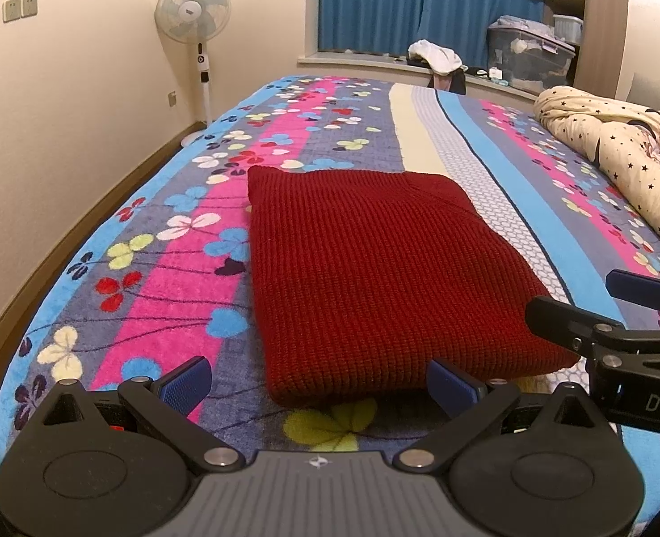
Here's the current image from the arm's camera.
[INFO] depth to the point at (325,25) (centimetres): 207.0
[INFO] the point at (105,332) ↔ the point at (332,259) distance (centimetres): 22.9
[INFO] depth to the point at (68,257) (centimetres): 105.5
